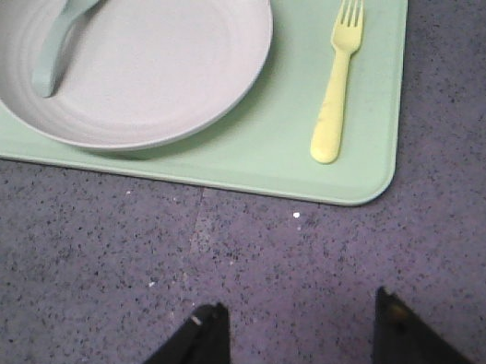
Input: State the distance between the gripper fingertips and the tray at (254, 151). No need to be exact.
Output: about 0.25 m
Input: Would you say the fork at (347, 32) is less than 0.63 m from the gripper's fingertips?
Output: yes
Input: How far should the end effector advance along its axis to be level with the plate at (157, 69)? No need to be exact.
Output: about 0.30 m
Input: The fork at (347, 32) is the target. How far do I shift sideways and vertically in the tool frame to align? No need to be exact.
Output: right 0.04 m; up 0.08 m
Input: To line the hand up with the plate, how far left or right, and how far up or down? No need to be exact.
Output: left 0.12 m; up 0.05 m
